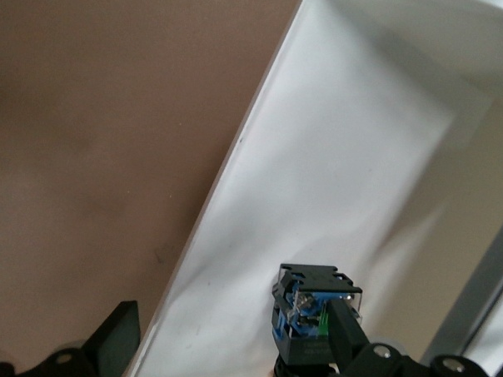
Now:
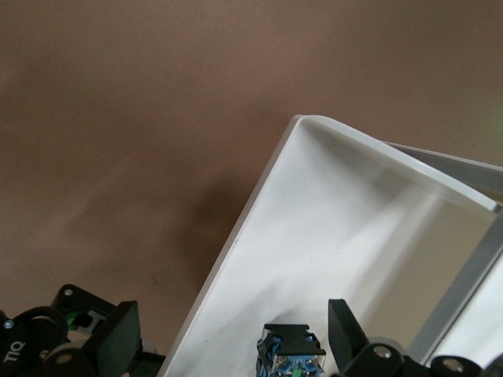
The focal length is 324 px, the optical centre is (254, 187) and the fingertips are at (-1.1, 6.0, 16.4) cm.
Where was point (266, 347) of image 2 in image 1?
[284, 286]
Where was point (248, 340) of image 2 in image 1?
[261, 284]
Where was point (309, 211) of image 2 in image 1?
[333, 109]
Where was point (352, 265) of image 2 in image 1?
[388, 188]
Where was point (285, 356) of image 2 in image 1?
[308, 293]
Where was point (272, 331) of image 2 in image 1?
[291, 270]
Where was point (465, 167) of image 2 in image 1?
out of view
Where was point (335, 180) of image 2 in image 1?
[364, 68]
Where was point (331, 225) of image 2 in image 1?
[361, 131]
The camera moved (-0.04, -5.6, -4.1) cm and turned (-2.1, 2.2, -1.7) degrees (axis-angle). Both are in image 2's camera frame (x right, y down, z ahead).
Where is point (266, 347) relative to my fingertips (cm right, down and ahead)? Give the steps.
In image 1: (284, 286)
Lens distortion: small
Without the rotation = (284, 286) rotated by (2.1, -2.2, 1.7) degrees = (269, 274)
Disparity in y = 274 - 347 = -73 px
Pixels from centre = 274 - 187 = 87 px
Depth = (focal length * move down - pixels from centre * move ahead) / disparity = (324 * (-5.6) - 87 * (-4.1)) / (-73) = (-1814.4 - (-356.7)) / (-73) = -1457.7 / (-73) = 20.0 cm
Right of the camera = (x - centre x) * depth / focal length = (266 - 254) * 20.0 / 324 = 0.7 cm
Down from the camera = (y - centre y) * depth / focal length = (347 - 187) * 20.0 / 324 = 9.9 cm
Offset = (right, down, depth) - fingertips = (0.7, 9.9, 20.0) - (-1.1, 6.0, 16.4) = (1.8, 3.9, 3.6) cm
Would closing now pinch that exact spot? no
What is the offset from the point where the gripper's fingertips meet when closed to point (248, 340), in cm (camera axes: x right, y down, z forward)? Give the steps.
In image 1: (261, 284)
Lens distortion: small
Without the rotation = (261, 284) rotated by (2.1, -2.2, 1.7) degrees = (246, 271)
Disparity in y = 271 - 340 = -69 px
Pixels from centre = 271 - 187 = 84 px
Depth = (focal length * move down - pixels from centre * move ahead) / disparity = (324 * (-5.6) - 84 * (-4.1)) / (-69) = (-1814.4 - (-344.4)) / (-69) = -1470 / (-69) = 21.3 cm
Right of the camera = (x - centre x) * depth / focal length = (248 - 254) * 21.3 / 324 = -0.4 cm
Down from the camera = (y - centre y) * depth / focal length = (340 - 187) * 21.3 / 324 = 10.1 cm
Offset = (right, down, depth) - fingertips = (-0.4, 10.1, 21.3) - (-1.1, 6.0, 16.4) = (0.7, 4.1, 4.9) cm
Would closing now pinch that exact spot? no
